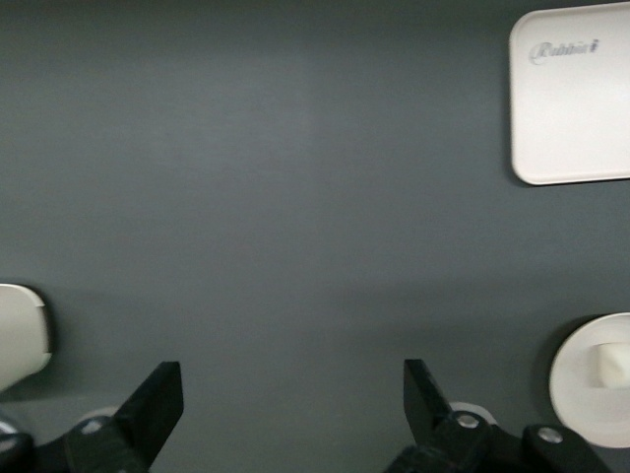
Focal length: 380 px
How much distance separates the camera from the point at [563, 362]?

20.9 inches

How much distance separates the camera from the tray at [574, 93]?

19.8 inches

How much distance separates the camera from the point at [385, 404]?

22.2 inches

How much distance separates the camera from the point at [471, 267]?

21.1 inches

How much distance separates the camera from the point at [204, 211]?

21.1 inches

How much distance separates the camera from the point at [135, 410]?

4.6 inches

